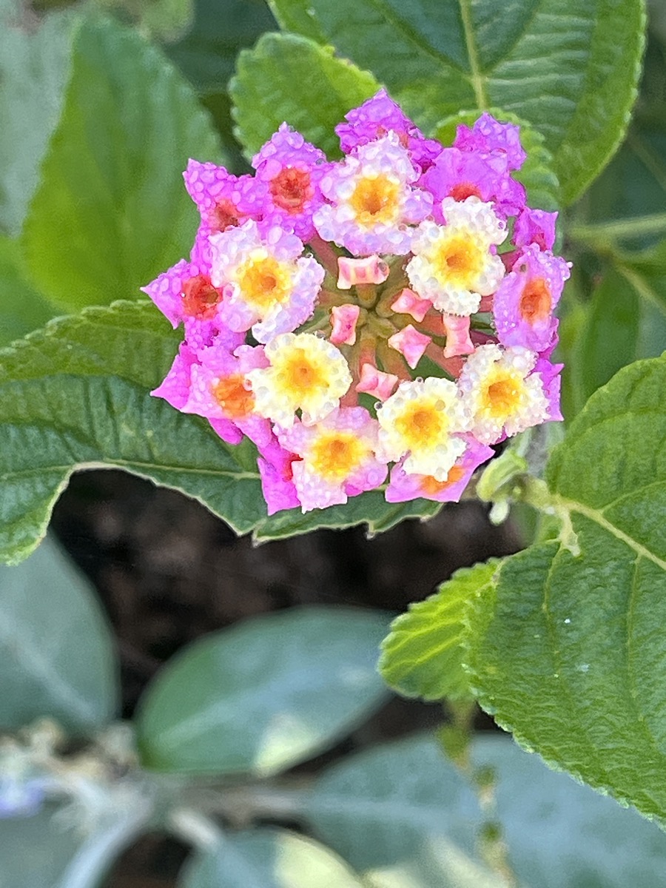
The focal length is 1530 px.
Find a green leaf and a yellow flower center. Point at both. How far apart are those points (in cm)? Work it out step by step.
Green leaf: at (116, 173), depth ≈ 18.1 cm
Yellow flower center: at (263, 281), depth ≈ 12.4 cm
Offset across the image ≈ 2.8 cm
Depth offset = 18.1 - 12.4 = 5.7 cm
Straight-line distance = sqrt(offset across the image^2 + depth offset^2) = sqrt(2.8^2 + 5.7^2) = 6.4 cm
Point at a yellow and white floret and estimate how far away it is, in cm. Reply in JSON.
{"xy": [457, 257], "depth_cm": 12.3}
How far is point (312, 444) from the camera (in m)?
0.126
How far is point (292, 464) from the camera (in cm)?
12.8
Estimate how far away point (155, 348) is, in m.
0.136
